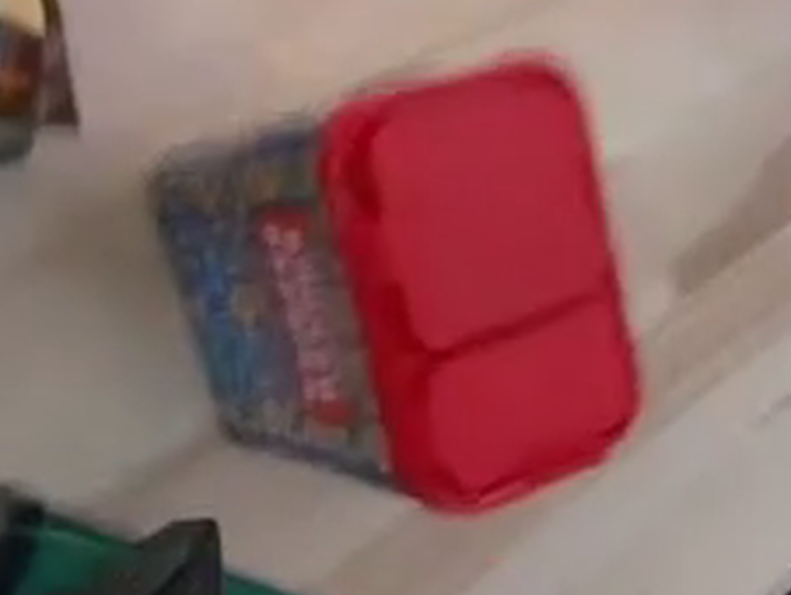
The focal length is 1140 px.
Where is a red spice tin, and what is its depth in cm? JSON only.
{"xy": [390, 236], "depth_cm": 16.2}
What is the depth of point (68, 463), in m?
0.22
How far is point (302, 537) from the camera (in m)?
0.25
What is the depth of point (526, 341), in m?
0.17
